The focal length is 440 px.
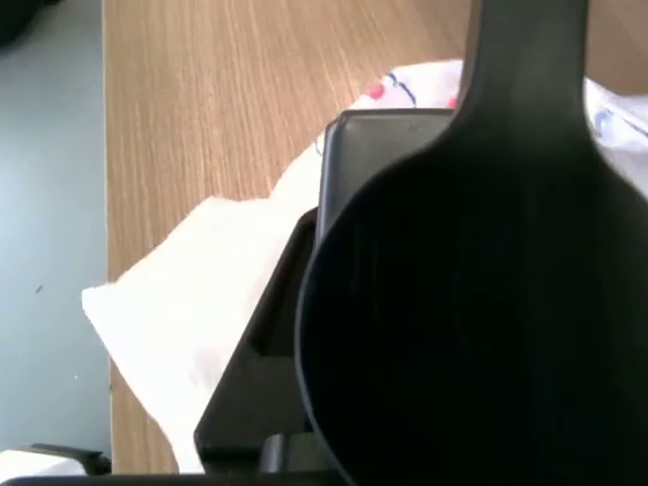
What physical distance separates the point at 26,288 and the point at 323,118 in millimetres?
1109

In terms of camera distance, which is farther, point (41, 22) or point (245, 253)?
point (41, 22)

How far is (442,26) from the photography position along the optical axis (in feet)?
1.13

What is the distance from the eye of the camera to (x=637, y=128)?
19.5 centimetres

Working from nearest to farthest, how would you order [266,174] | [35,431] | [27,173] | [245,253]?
[245,253] → [266,174] → [35,431] → [27,173]

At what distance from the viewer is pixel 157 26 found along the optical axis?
38.3 cm

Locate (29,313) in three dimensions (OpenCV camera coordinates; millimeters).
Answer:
(-701, 169, 1108)

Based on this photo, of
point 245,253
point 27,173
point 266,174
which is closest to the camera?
point 245,253

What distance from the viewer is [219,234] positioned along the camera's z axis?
235mm

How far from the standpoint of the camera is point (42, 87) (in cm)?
139.4

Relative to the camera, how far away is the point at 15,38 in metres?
1.46

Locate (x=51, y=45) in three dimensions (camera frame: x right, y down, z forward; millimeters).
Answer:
(-860, -629, 1463)

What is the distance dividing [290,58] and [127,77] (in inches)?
5.18

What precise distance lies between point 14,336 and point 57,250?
0.22 m

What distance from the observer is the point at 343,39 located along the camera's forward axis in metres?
0.35

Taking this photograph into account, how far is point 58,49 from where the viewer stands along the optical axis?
57.16 inches

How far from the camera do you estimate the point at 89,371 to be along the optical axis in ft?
3.40

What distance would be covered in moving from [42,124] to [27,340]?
636 mm

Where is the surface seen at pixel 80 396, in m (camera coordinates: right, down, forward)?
(-0.535, 0.338, 1.016)

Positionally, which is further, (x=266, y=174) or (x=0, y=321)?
(x=0, y=321)

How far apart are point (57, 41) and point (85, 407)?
3.785 feet

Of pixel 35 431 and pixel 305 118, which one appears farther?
pixel 35 431

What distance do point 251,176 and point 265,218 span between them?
0.09 m
